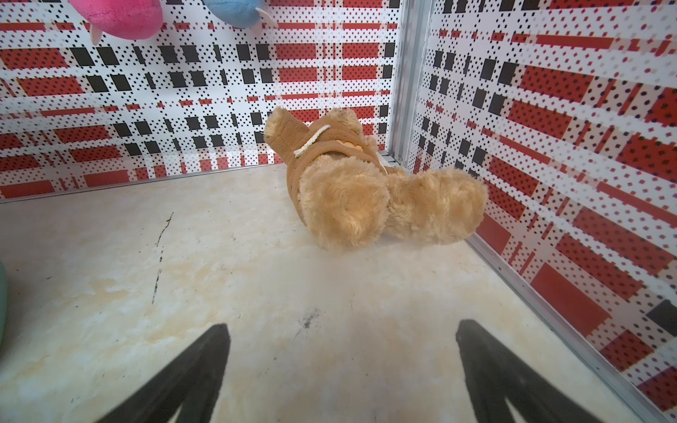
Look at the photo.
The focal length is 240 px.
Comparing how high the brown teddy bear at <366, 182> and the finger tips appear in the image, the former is higher.
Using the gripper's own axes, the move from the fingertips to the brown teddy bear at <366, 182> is 2 cm to the right, 3 cm up and 9 cm forward.
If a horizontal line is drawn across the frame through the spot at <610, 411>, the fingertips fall above it.
